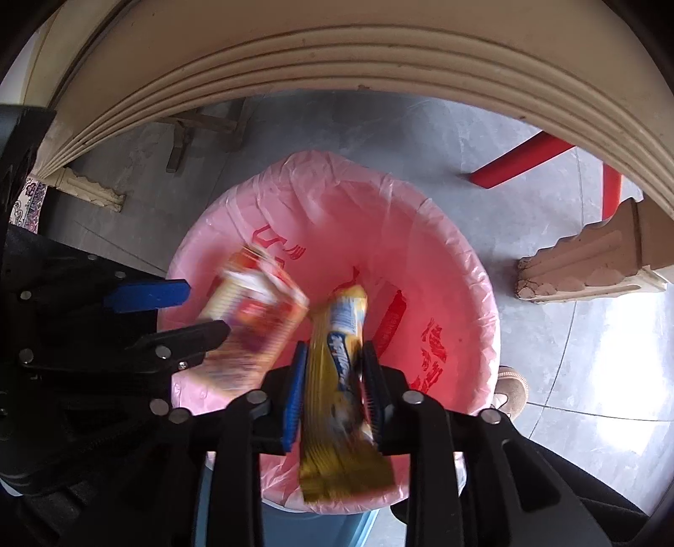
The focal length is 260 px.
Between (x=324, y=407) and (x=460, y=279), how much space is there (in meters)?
0.105

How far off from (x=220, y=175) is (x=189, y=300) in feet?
1.465

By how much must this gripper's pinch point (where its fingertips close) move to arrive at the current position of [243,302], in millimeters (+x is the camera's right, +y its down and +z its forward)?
(-55, -25, 19)

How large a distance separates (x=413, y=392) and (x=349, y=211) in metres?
0.145

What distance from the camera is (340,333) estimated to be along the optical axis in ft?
0.364

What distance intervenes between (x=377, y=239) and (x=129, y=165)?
1014mm

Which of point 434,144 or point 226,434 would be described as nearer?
point 226,434

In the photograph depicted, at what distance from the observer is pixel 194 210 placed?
0.538 metres

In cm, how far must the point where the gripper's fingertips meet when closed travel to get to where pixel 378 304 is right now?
27.0

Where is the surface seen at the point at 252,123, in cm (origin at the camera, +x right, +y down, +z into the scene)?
(-20.0, -39.4, 52.6)

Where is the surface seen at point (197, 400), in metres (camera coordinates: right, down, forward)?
(-0.122, 0.104, 0.191)

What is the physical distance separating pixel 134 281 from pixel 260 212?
116 millimetres

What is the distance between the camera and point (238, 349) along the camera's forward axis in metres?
0.144

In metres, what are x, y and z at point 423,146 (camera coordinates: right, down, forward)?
(0.171, -0.263, 0.422)

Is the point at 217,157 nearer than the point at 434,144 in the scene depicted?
No

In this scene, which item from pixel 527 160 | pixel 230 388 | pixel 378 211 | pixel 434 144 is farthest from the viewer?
pixel 434 144

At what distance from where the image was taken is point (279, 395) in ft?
0.268

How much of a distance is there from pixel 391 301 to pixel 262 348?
0.886 ft

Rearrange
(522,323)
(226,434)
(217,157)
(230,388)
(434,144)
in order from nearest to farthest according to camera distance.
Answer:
(226,434), (230,388), (522,323), (434,144), (217,157)

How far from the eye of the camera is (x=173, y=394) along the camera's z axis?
0.571 ft

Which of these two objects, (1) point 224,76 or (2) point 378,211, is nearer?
(1) point 224,76

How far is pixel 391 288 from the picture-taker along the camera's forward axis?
38.3 cm

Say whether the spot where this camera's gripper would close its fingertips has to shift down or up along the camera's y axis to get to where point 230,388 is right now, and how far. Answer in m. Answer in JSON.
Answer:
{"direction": "down", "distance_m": 0.027}

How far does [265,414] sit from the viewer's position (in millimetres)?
73

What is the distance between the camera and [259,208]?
192mm

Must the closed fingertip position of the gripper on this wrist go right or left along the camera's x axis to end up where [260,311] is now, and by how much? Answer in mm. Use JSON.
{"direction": "left", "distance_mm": 45}

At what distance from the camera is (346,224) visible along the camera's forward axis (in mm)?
215
